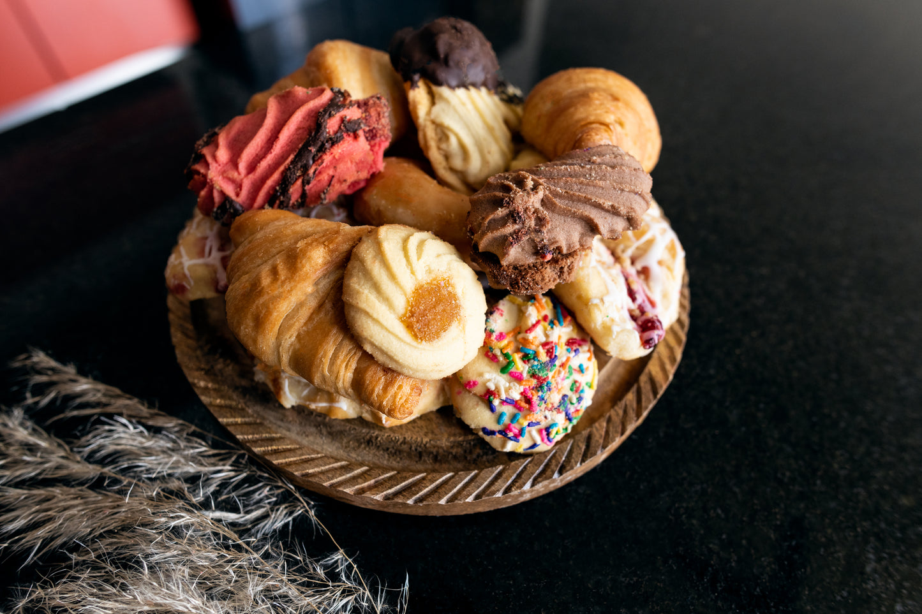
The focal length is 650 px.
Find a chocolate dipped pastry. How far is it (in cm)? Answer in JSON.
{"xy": [289, 153], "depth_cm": 27.4}
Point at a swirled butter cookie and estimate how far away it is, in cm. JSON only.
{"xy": [413, 301], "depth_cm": 23.6}
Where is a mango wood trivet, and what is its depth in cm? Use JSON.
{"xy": [418, 445], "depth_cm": 27.5}
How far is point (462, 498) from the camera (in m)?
0.256
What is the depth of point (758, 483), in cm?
31.0
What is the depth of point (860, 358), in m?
0.364
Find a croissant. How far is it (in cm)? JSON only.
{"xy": [307, 309], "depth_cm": 24.2}
